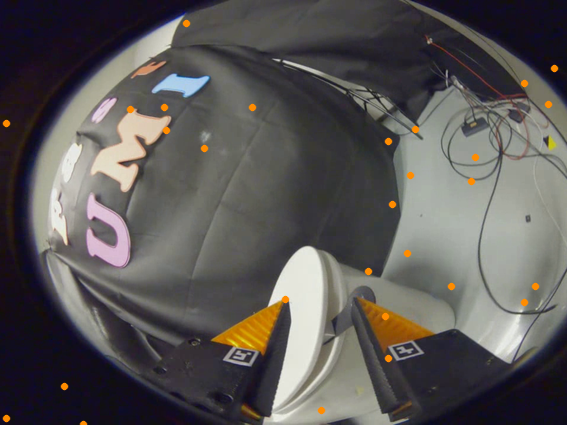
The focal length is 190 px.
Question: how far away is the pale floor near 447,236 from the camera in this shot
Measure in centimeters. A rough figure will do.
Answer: 35 centimetres

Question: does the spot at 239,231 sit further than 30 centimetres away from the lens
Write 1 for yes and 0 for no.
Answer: 1

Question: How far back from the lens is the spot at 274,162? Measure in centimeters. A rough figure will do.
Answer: 55 centimetres

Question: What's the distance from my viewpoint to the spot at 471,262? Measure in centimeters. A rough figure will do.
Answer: 24 centimetres

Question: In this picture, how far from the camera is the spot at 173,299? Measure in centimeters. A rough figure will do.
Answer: 56 centimetres

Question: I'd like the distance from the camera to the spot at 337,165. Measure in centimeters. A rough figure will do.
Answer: 58 centimetres

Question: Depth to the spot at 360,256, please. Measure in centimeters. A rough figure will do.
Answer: 57 centimetres

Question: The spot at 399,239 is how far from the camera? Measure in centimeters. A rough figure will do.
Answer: 54 centimetres

